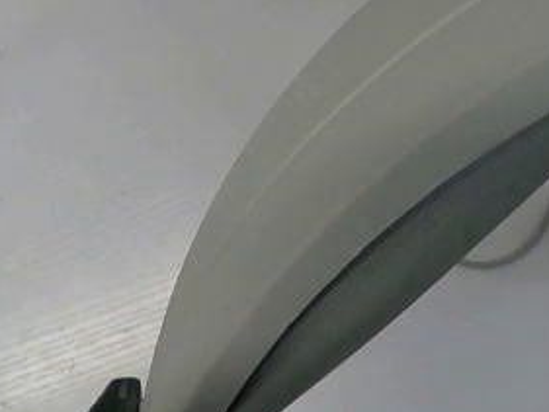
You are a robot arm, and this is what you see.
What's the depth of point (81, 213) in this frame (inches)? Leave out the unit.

18.1

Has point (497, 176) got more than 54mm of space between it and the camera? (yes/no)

yes

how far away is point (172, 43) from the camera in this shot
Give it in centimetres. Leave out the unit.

46.9

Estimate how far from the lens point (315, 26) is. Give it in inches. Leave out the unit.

18.3

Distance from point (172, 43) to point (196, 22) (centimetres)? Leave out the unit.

1.9

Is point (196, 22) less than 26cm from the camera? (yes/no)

no

